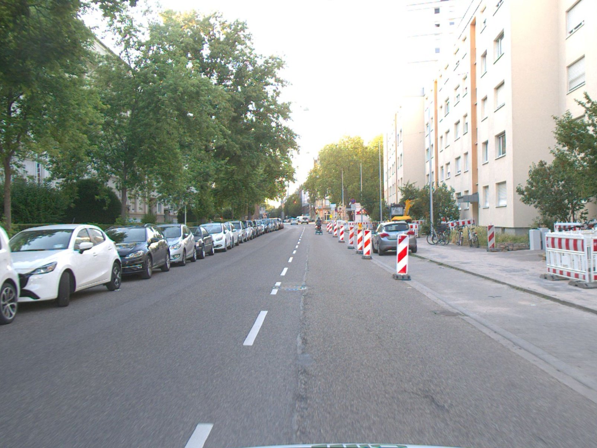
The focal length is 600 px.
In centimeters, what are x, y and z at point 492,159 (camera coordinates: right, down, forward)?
(1205, -382, 3685)

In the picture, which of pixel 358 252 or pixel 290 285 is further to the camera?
pixel 358 252

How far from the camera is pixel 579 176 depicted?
20.2 meters

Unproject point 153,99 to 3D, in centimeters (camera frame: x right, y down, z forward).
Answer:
(-709, -579, 2985)

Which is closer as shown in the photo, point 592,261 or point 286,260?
point 592,261

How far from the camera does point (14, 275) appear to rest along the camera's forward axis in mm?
9708

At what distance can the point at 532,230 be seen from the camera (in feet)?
86.3

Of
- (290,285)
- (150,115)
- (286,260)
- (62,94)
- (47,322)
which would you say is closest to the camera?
(47,322)

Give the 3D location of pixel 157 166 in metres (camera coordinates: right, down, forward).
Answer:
(-7.12, -2.76, 30.86)

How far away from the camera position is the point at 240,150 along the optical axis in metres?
54.4

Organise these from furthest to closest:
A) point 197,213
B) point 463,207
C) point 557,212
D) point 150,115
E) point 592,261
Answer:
point 197,213 > point 463,207 > point 150,115 > point 557,212 > point 592,261

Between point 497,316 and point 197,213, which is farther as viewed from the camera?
point 197,213

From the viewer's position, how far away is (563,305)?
10.5m

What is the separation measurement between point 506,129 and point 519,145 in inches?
64.3

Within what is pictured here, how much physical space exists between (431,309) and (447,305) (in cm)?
80

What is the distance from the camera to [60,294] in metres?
11.2

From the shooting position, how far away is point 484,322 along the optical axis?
9338mm

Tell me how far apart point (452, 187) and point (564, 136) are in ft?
94.1

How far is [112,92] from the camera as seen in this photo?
30.9m

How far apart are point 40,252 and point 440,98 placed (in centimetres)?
5095

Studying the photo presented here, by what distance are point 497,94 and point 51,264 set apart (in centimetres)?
3118

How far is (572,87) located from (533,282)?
67.7 feet

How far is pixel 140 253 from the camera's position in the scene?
1649 cm
